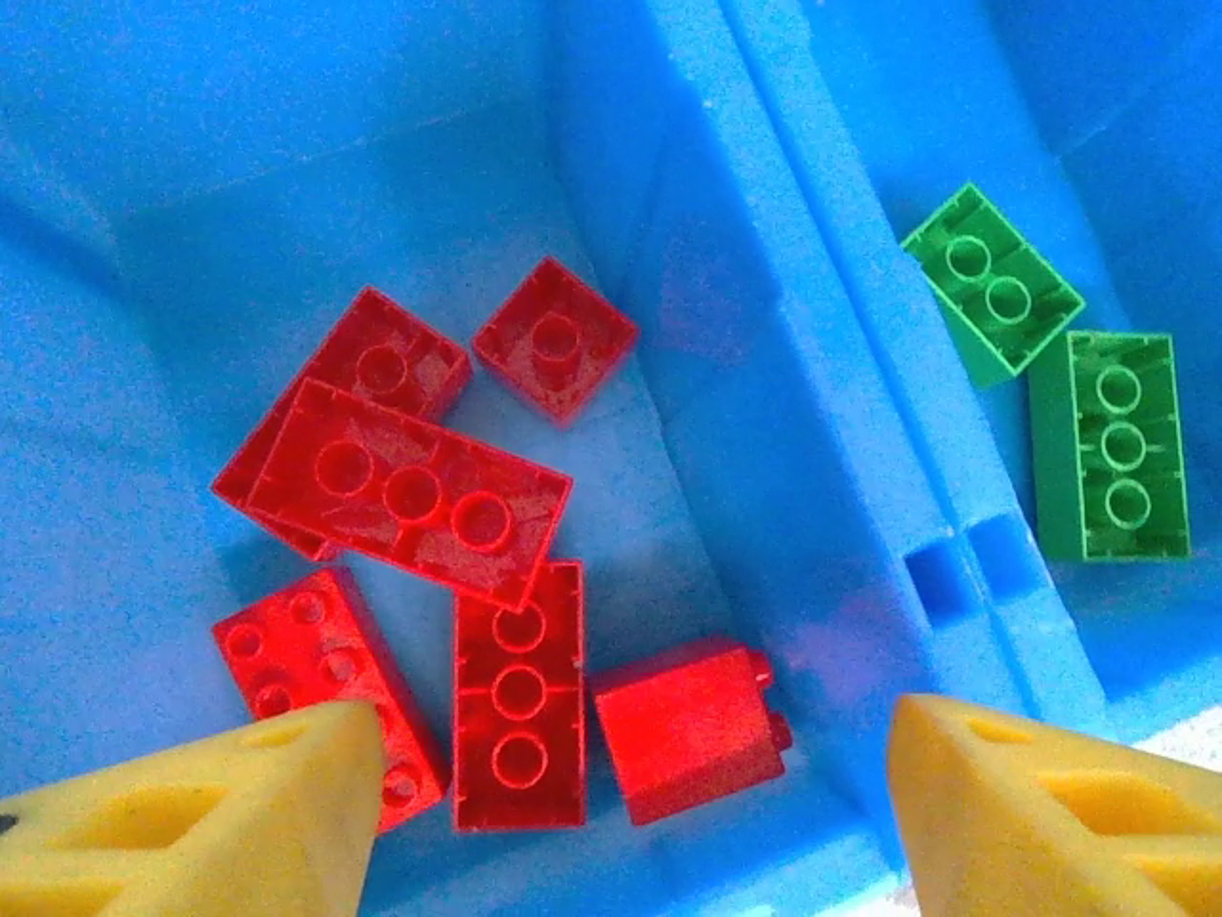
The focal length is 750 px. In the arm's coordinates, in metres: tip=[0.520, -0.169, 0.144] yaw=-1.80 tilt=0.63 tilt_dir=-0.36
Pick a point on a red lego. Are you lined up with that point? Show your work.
Red lego: pixel (558, 339)
Spot straight below the gripper: (595, 669)
Offset right in the picture: about -0.010 m
Offset up in the picture: about 0.084 m
Picture right, in the arm's axes = (cos(yaw), sin(yaw)) = (cos(-1.80), sin(-1.80)) = (-0.227, -0.974)
Picture up, in the arm's axes = (-sin(yaw), cos(yaw)) = (0.974, -0.227)
Move = offset right * picture right + offset up * picture up = -0.010 * (-0.227, -0.974) + 0.084 * (0.974, -0.227) = (0.084, -0.009) m
Goal = tip + move = (0.520, -0.169) + (0.084, -0.009) = (0.604, -0.178) m
Distance to move = sqrt(0.084^2 + (-0.009)^2) = 0.084 m
Lined up (within 0.02 m)? 0.084 >= 0.02, so no
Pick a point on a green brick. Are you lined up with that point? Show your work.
Green brick: pixel (1003, 300)
Spot straight below the gripper: (595, 669)
Offset right in the picture: about 0.114 m
Offset up in the picture: about 0.100 m
Picture right, in the arm's axes = (cos(yaw), sin(yaw)) = (cos(-1.80), sin(-1.80)) = (-0.227, -0.974)
Picture up, in the arm's axes = (-sin(yaw), cos(yaw)) = (0.974, -0.227)
Move = offset right * picture right + offset up * picture up = 0.114 * (-0.227, -0.974) + 0.100 * (0.974, -0.227) = (0.072, -0.134) m
Goal = tip + move = (0.520, -0.169) + (0.072, -0.134) = (0.592, -0.303) m
Distance to move = sqrt(0.072^2 + (-0.134)^2) = 0.152 m
Lined up (within 0.02 m)? 0.152 >= 0.02, so no
